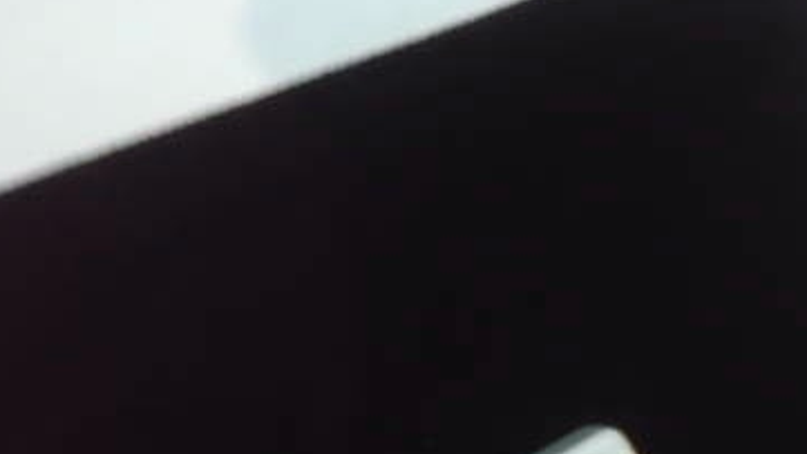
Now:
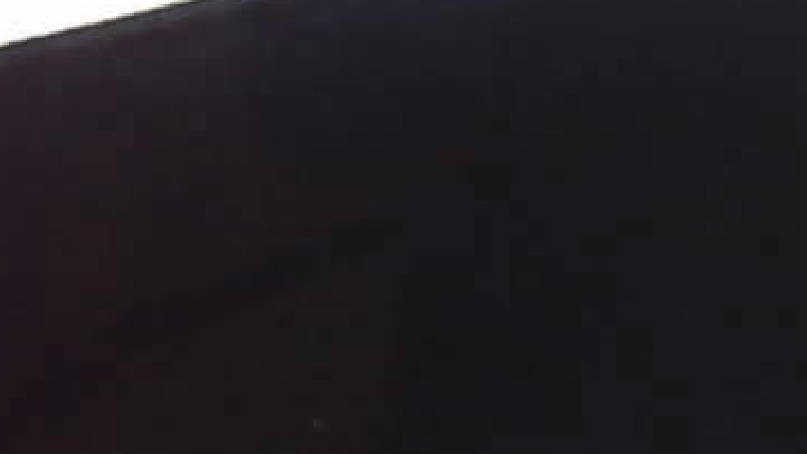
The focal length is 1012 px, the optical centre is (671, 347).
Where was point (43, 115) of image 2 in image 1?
[131, 199]
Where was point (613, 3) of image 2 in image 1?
[514, 76]
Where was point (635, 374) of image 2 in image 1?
[562, 330]
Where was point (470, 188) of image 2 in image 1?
[432, 216]
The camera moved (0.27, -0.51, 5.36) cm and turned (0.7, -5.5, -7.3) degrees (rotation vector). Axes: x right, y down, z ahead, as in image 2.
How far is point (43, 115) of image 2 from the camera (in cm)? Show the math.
Match in image 1: (131, 199)
Lens distortion: small
With the camera's turn undone = (131, 199) rotated by (-0.7, 5.5, 7.3) degrees = (272, 159)
Parallax in x = 272 - 43 = 229 px
Pixels from centre = 272 - 671 = -399 px
Depth = (focal length × move right - pixels from centre × move ahead) / parallax = (1012 × 0.27 - (-399) × 5.36) / 229 = (273.24 - (-2138.64)) / 229 = 2411.88 / 229 = 10.5 cm
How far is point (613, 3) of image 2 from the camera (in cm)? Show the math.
Match in image 1: (514, 76)
Lens distortion: small
With the camera's turn undone = (514, 76) rotated by (-0.7, 5.5, 7.3) degrees = (647, 80)
Parallax in y = 80 - 3 = 77 px
Pixels from centre = 80 - 347 = -267 px
Depth = (focal length × move down - pixels from centre × move ahead) / parallax = (1012 × (-0.51) - (-267) × 5.36) / 77 = (-516.12 - (-1431.12)) / 77 = 915 / 77 = 11.9 cm
